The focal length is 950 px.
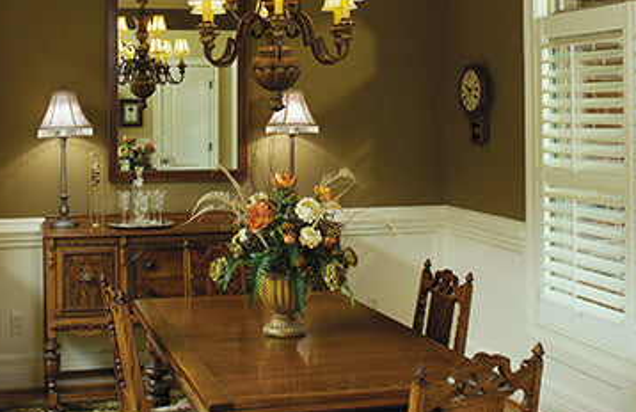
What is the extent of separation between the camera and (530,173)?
502 centimetres

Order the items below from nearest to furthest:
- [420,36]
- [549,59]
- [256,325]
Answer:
1. [256,325]
2. [549,59]
3. [420,36]

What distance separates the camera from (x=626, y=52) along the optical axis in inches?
167

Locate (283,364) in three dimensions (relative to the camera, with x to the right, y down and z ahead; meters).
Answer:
(-0.11, 0.50, 3.03)

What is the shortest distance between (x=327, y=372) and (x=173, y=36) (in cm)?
298

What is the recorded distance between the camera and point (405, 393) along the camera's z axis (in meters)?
2.80

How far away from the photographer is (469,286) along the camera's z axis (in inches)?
141

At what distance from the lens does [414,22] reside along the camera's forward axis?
5.84 meters

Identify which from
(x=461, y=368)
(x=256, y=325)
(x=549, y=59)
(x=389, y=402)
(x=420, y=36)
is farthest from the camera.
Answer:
(x=420, y=36)

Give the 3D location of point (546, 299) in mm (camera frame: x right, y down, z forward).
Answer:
(1160, 472, 4970)

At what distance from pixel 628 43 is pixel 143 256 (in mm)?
2621

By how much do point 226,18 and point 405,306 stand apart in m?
2.09

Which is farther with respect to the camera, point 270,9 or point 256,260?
point 270,9

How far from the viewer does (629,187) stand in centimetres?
427

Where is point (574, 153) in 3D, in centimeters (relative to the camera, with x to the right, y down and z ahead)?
(123, -26, 464)

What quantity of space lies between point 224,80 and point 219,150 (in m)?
0.41

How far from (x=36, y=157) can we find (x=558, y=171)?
9.31 ft

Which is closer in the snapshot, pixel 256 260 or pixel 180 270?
pixel 256 260

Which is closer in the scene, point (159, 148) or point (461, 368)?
point (461, 368)

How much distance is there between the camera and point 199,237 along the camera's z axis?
16.6 ft

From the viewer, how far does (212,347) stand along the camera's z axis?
326cm

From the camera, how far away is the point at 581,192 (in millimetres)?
4626

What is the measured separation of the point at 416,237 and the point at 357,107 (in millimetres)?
886
